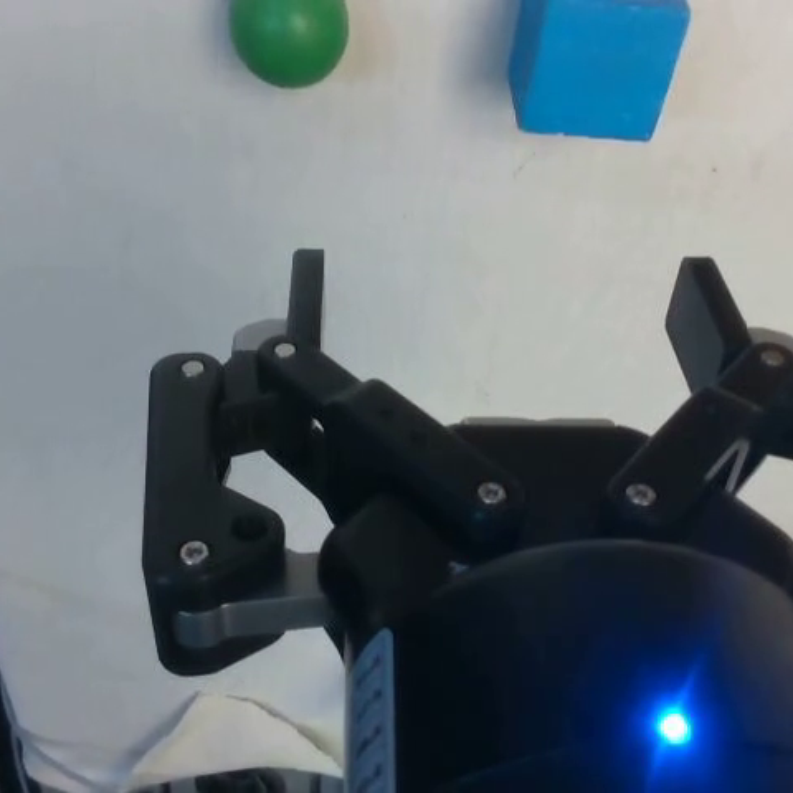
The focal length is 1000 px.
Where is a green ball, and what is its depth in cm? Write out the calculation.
Location: (291, 35)
Opposite edges: (233, 44), (347, 44)
Apparent size = 347 - 233 = 114 px
Real size ≈ 4.1 cm
Distance from the camera = focal length * real size / apparent size = 1000 * 4.1 / 114 = 36.0 cm
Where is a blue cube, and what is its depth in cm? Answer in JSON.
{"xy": [597, 65], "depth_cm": 34.8}
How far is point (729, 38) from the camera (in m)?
0.397
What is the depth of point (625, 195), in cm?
44.3
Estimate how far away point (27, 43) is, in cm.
40.1
